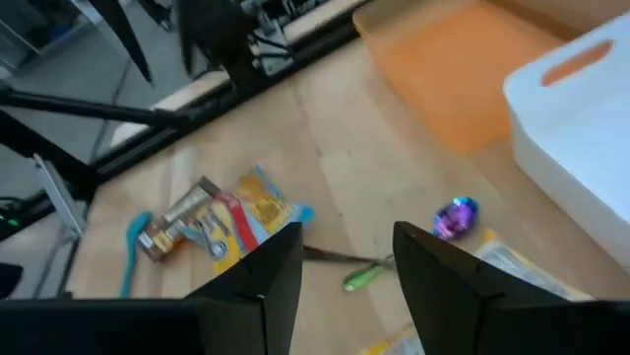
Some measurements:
Which of the spot at pixel x=446, y=146 and the spot at pixel x=101, y=108 is at the front, depth-wise? the spot at pixel x=446, y=146
is the spot at pixel x=265, y=289 nearer to camera compared to the spot at pixel x=63, y=228 yes
I want to know how far the spot at pixel x=409, y=261 is from the camera. 0.090m
What is the true 3D distance from the spot at pixel x=63, y=228 to the spot at pixel x=627, y=140? 0.784m
